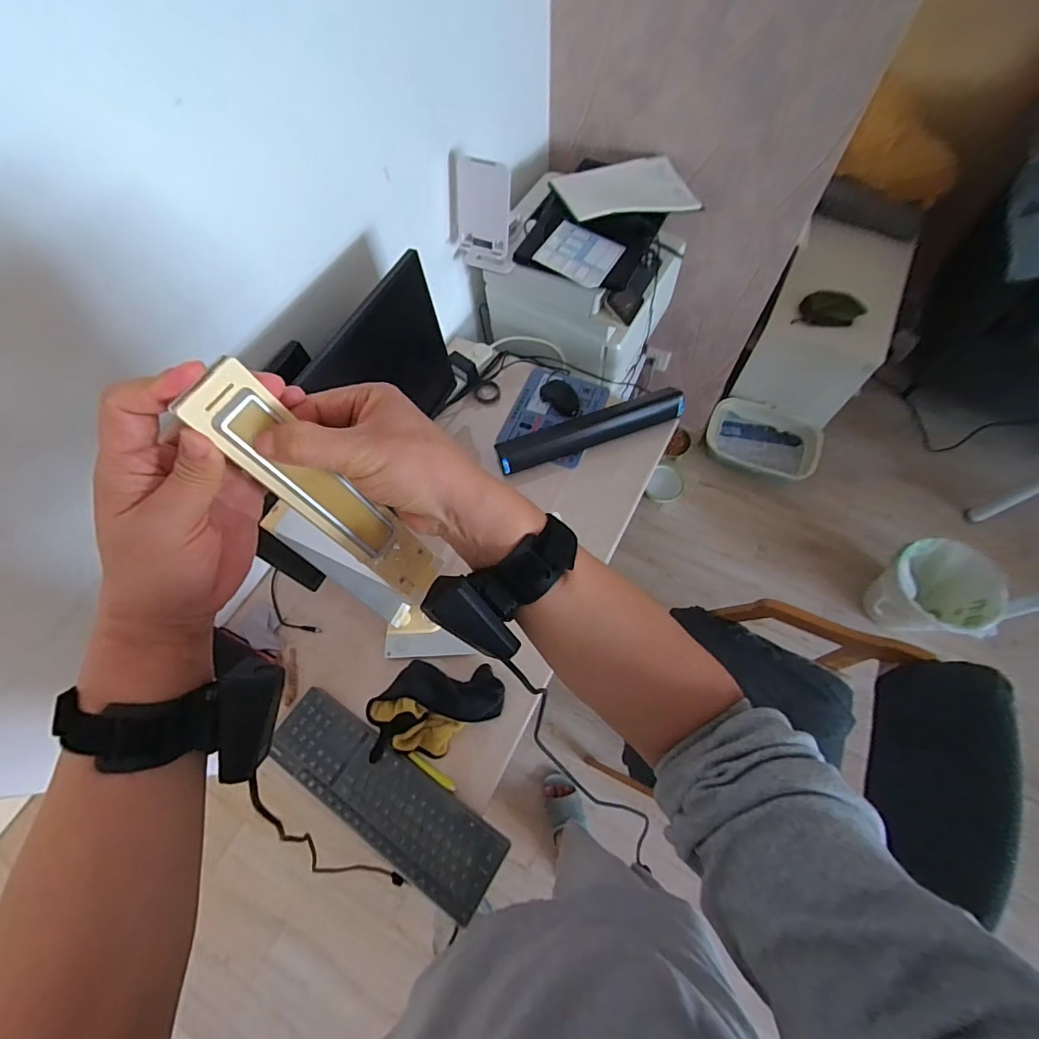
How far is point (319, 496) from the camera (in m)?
0.320
